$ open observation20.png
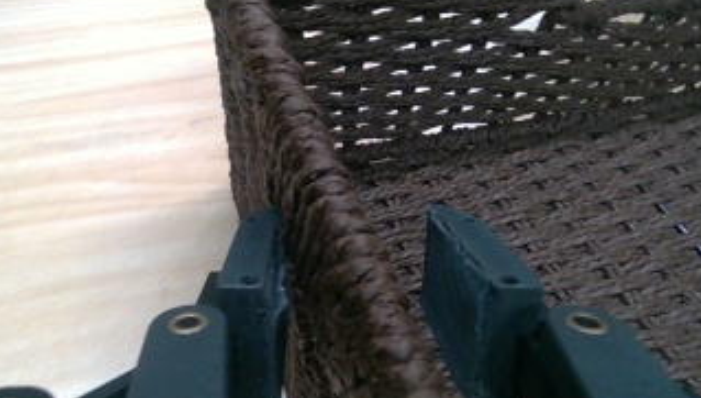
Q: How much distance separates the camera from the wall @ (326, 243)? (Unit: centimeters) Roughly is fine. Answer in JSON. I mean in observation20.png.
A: {"estimate_cm": 8}
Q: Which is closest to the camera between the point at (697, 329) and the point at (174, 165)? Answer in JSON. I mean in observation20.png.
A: {"estimate": "point at (697, 329)"}
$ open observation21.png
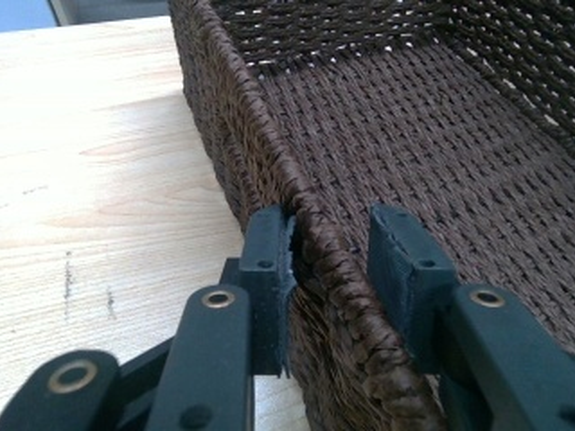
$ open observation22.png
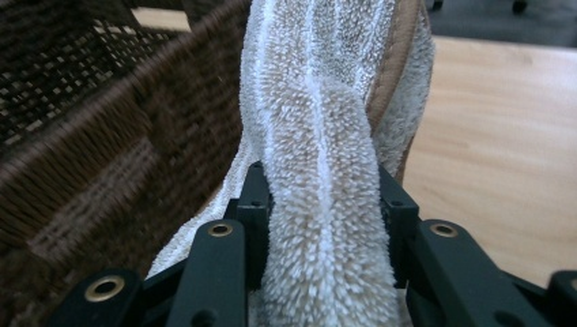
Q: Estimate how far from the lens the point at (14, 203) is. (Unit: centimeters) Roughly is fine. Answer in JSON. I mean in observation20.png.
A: {"estimate_cm": 21}
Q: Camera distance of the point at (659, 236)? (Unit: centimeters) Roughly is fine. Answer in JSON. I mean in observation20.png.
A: {"estimate_cm": 21}
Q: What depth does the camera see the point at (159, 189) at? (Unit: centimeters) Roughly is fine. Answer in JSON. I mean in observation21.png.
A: {"estimate_cm": 25}
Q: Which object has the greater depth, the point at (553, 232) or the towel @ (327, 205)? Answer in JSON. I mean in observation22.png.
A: {"estimate": "point at (553, 232)"}
